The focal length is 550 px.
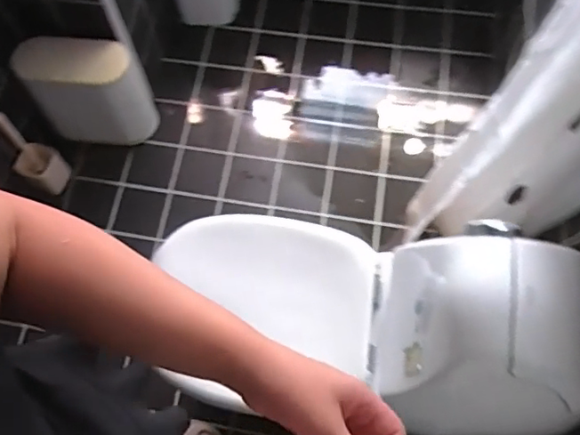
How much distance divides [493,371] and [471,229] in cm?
22.4

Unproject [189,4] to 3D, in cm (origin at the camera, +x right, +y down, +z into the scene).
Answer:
(-31.6, -66.7, 169.2)

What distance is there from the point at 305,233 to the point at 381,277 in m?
0.167

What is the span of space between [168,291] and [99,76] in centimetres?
107.0

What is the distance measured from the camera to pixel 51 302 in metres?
0.413

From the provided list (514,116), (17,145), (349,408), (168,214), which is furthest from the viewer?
(168,214)

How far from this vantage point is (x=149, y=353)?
0.438 m

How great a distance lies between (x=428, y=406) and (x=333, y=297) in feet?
0.843

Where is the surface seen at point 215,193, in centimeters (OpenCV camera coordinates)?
(-22.6, -7.3, 164.3)

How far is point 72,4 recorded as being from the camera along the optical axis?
4.353 feet

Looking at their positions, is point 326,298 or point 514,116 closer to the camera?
point 514,116

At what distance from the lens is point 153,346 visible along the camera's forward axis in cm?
43.3

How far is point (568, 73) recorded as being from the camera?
766 mm

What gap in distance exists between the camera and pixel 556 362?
69.3 centimetres

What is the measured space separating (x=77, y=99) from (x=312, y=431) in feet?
4.062

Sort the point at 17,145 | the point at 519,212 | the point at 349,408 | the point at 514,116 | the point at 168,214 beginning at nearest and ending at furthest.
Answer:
the point at 349,408
the point at 514,116
the point at 519,212
the point at 17,145
the point at 168,214

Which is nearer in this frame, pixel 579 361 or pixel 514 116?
pixel 579 361

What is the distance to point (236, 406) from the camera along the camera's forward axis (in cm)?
101.9

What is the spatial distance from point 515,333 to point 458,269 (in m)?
0.114

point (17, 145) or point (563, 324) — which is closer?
point (563, 324)

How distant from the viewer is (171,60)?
180.4 cm

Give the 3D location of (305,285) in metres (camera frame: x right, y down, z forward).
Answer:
(0.028, 0.134, 1.093)

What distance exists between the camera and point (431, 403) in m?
0.910
